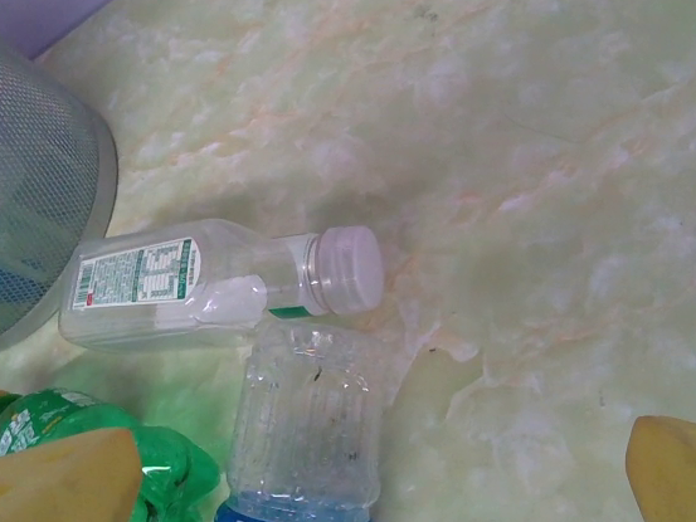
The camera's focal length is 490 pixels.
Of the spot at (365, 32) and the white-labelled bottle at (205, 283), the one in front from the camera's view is the white-labelled bottle at (205, 283).
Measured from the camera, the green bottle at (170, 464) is 22.2 cm away.
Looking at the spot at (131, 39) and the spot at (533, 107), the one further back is the spot at (131, 39).
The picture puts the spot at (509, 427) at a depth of 20.9 cm.
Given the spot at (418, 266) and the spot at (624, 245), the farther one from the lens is the spot at (418, 266).
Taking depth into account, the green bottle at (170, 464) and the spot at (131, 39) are 34.3 cm apart.
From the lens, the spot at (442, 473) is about 21.4 cm away.
